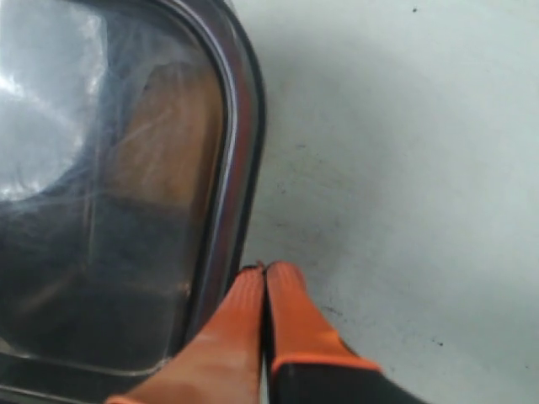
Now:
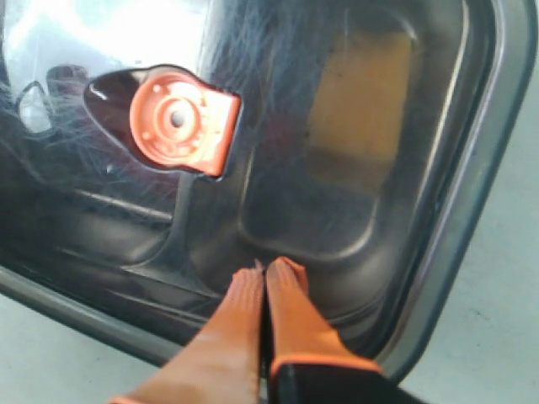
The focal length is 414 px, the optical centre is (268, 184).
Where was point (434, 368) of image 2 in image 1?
hidden
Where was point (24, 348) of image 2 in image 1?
out of view
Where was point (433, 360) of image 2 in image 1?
hidden
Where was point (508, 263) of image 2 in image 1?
[352, 261]
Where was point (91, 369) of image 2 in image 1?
out of view
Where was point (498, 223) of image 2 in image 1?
[337, 226]
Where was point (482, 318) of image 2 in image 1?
[340, 317]
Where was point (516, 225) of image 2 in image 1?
[353, 226]
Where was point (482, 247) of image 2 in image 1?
[328, 250]
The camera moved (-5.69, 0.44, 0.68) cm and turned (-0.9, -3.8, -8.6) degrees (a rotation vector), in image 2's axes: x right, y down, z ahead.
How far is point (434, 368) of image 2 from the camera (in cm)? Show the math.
Match in image 1: hidden, so can't triangulate
Depth by eye ≈ 18.8 cm
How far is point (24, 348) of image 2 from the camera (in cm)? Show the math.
Match in image 1: out of view, so can't triangulate
Depth by eye ≈ 23.7 cm
